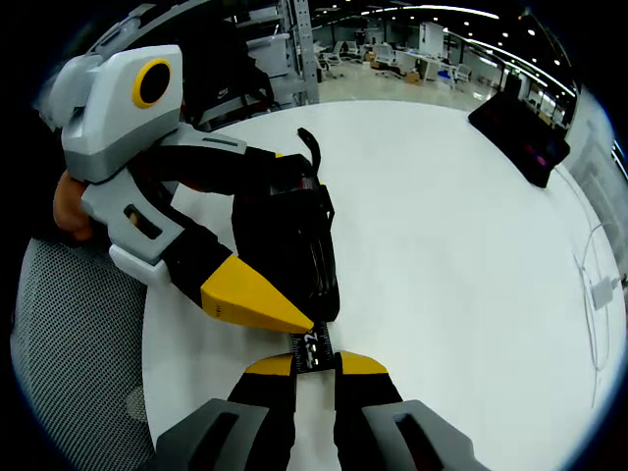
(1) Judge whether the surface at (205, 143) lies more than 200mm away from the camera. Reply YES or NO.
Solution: NO
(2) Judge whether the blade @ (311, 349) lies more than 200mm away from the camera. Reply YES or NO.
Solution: NO
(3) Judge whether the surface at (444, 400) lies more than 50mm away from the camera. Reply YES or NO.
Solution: YES
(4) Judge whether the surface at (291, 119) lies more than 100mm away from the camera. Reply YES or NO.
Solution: YES
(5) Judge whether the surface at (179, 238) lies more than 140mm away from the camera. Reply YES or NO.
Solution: NO
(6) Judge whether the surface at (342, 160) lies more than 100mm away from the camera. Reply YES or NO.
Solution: YES
